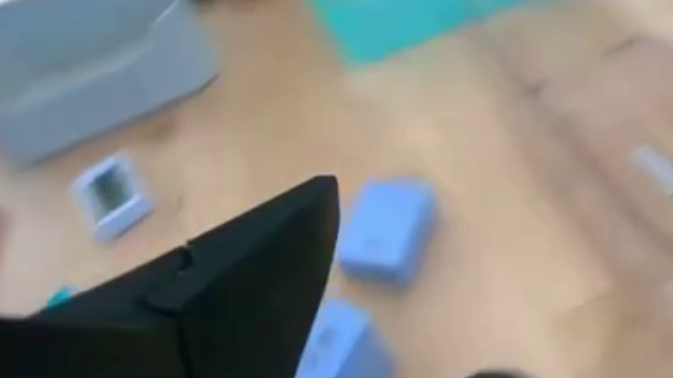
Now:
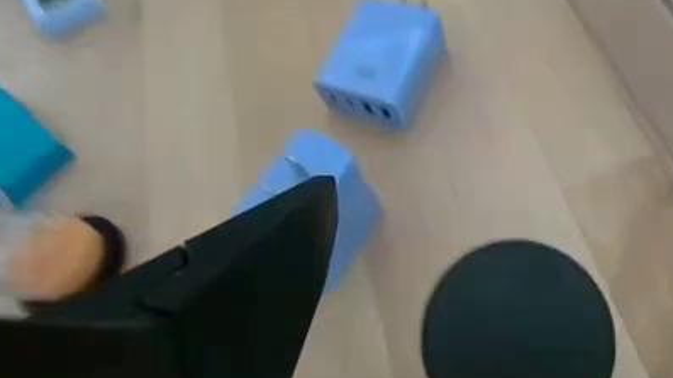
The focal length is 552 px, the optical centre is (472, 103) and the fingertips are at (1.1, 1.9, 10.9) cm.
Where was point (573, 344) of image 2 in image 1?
out of view
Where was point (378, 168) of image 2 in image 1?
[388, 324]
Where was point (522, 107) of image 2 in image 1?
[503, 257]
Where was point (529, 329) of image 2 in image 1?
out of view
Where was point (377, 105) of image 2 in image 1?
[385, 271]
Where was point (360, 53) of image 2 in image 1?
[367, 228]
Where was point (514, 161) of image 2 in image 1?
[500, 304]
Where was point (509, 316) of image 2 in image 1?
out of view
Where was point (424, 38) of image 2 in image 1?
[418, 210]
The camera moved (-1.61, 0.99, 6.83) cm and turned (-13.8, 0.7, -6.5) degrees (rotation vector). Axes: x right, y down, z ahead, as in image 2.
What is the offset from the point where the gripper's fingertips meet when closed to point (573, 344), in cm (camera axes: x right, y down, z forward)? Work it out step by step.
Match in image 1: out of view, so can't triangulate
Estimated depth: about 12.9 cm
Right of the camera = (x - centre x) * depth / focal length = (573 - 472) * 12.9 / 552 = 2.4 cm
Down from the camera = (y - centre y) * depth / focal length = (344 - 103) * 12.9 / 552 = 5.6 cm
From the fingertips = (right, down, depth) - fingertips = (2.4, 5.6, 12.9) - (1.1, 1.9, 10.9) = (1.3, 3.7, 2.0) cm
Between the fingers? no
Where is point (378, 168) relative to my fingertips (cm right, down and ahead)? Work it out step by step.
Match in image 1: (388, 324)
Lens distortion: small
Without the rotation = (388, 324) rotated by (13.8, -0.7, 6.5) degrees = (371, 171)
Parallax in x = 371 - 378 = -7 px, too small to triangulate
Estimated depth: about 26.4 cm
Right of the camera = (x - centre x) * depth / focal length = (378 - 472) * 26.4 / 552 = -4.5 cm
Down from the camera = (y - centre y) * depth / focal length = (168 - 103) * 26.4 / 552 = 3.1 cm
From the fingertips = (right, down, depth) - fingertips = (-4.5, 3.1, 26.4) - (1.1, 1.9, 10.9) = (-5.6, 1.2, 15.5) cm
Between the fingers? no
